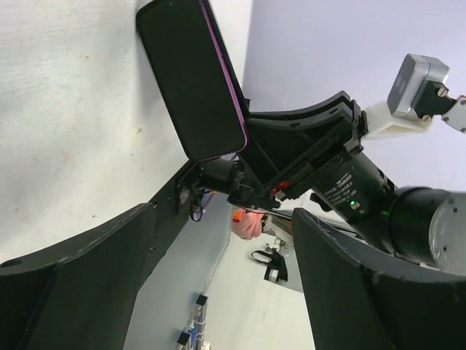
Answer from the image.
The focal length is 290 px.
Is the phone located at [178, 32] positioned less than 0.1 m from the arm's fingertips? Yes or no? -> no
